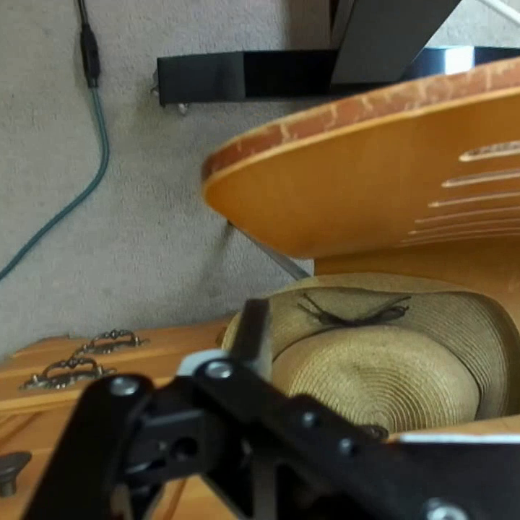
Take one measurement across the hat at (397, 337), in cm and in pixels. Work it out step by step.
Actual span ≈ 15.6 cm
Edge pixels: (386, 429), (405, 276)
Span in the image = √((405 − 386)² + (429 − 276)²) = 154 px
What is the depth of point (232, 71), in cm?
80.4
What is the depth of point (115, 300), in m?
0.946
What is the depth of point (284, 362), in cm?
52.4
